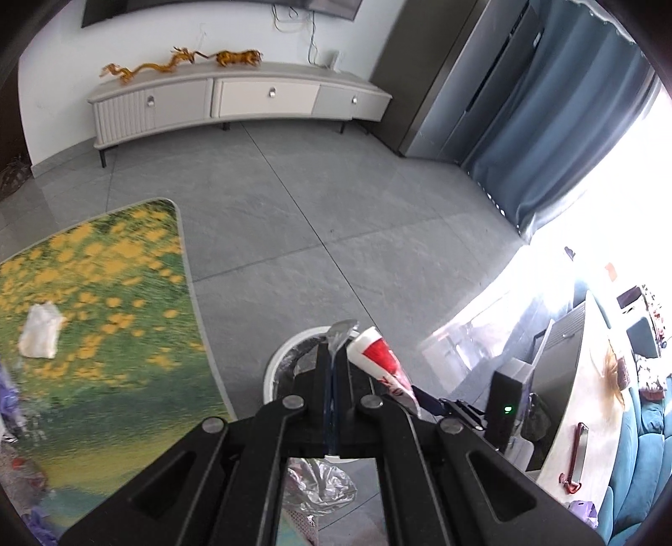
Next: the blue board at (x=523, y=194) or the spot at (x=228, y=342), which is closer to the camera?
I can't find the blue board in this picture.
Measure how far the spot at (x=322, y=481) and the spot at (x=441, y=297) are from each other. Use cm.
96.7 cm
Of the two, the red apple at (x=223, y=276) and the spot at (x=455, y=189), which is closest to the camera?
I'd need a view that shows the red apple, and this one doesn't.
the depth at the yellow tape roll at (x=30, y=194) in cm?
I don't see a yellow tape roll.
